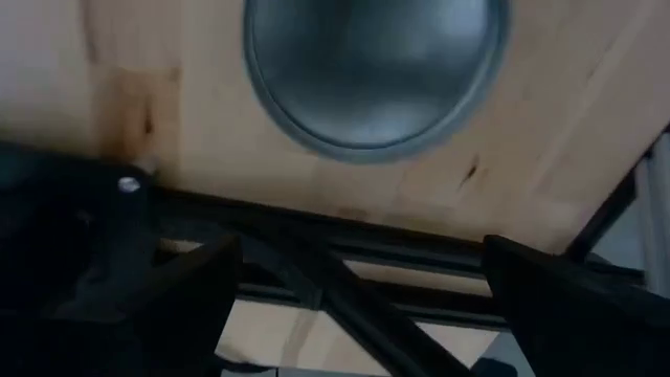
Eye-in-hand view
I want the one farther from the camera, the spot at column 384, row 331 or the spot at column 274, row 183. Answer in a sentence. In this photo, of the spot at column 384, row 331 and the spot at column 274, row 183, the more distant one is the spot at column 274, row 183.
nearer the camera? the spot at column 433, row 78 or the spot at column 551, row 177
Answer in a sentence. From the camera's viewpoint, the closer of the spot at column 433, row 78 and the spot at column 551, row 177 is the spot at column 433, row 78.
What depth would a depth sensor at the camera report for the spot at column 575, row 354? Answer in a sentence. The estimated depth of the spot at column 575, row 354 from the camera is 72 millimetres.
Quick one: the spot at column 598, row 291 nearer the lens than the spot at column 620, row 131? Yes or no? yes
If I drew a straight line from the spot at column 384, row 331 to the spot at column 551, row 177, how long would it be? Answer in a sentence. The Euclidean distance from the spot at column 384, row 331 to the spot at column 551, row 177 measures 160 millimetres.
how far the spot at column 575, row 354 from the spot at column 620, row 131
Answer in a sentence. The straight-line distance between the spot at column 575, row 354 and the spot at column 620, row 131 is 207 millimetres.
